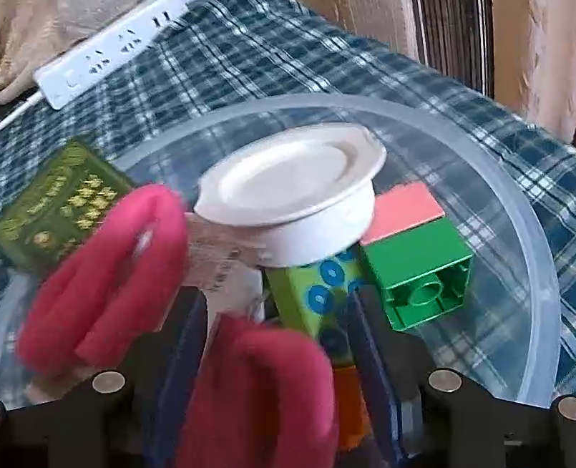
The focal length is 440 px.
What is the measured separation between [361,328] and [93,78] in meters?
0.421

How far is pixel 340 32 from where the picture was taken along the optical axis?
325 millimetres

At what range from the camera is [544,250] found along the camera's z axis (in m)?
0.123

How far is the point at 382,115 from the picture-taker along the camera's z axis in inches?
7.48

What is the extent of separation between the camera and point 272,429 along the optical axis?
109 millimetres

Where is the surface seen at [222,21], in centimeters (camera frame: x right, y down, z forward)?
(-6.8, -22.0, 42.0)

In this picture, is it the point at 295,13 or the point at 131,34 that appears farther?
the point at 131,34

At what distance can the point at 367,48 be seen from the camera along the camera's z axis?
29.4 cm

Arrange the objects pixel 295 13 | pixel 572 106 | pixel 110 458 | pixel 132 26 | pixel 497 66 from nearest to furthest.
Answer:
1. pixel 110 458
2. pixel 295 13
3. pixel 132 26
4. pixel 497 66
5. pixel 572 106

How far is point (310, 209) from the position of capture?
124 mm

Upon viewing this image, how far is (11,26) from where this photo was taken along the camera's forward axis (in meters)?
0.411

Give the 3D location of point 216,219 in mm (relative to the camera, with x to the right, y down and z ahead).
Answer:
(-21, -4, 132)

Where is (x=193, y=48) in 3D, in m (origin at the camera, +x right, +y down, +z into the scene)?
(-0.092, -0.179, 0.395)

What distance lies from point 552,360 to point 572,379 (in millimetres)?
35

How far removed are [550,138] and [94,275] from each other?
0.698ft

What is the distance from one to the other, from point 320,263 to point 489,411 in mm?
76

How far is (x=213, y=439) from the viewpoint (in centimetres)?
11.0

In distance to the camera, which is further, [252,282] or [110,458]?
[252,282]

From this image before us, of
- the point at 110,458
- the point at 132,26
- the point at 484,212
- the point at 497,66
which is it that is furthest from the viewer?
the point at 497,66

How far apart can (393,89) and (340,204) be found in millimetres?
153

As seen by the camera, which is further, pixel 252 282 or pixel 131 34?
pixel 131 34

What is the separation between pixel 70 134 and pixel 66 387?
288mm

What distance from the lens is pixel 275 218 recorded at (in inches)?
4.87
